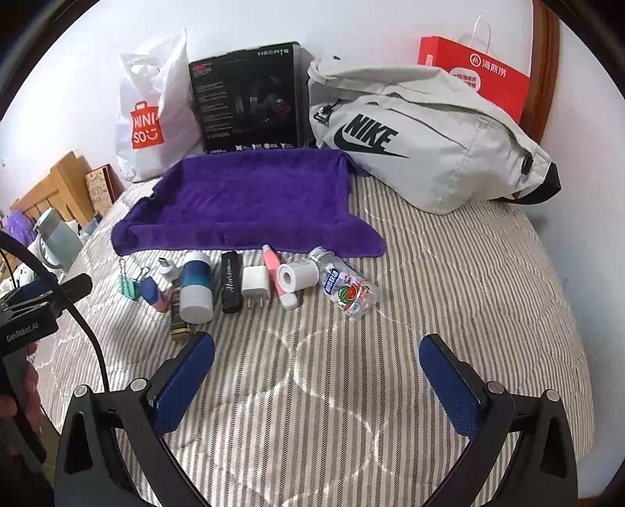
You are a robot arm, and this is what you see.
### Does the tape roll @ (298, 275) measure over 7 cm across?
No.

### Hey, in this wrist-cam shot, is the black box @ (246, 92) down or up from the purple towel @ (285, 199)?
up

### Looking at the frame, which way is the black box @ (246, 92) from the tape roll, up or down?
up

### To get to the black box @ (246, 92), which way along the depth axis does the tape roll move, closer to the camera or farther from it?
farther

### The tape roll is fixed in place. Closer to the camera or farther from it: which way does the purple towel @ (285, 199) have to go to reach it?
closer

